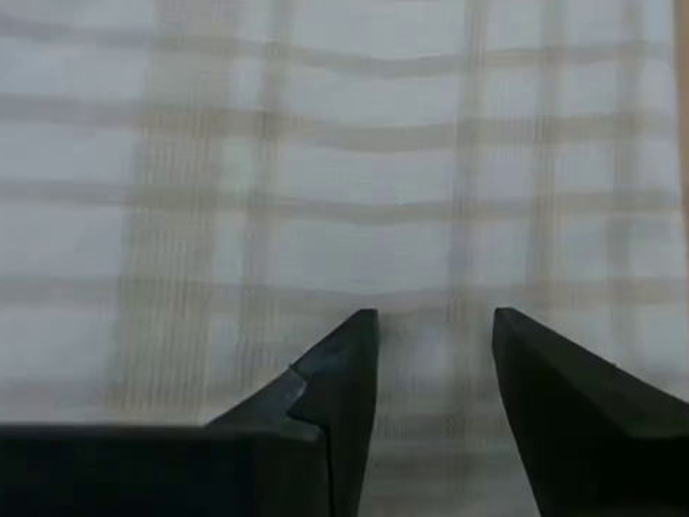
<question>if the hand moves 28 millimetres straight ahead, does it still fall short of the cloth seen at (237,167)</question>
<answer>no</answer>
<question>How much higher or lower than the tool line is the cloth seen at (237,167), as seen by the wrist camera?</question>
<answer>Roughly 37 millimetres up.</answer>
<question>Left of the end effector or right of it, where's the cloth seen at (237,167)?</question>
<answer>My answer: left.</answer>
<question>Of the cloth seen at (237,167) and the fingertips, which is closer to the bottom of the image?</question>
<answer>The fingertips are nearer the bottom of the image than the cloth seen at (237,167).</answer>
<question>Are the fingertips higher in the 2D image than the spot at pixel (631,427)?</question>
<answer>Yes.</answer>
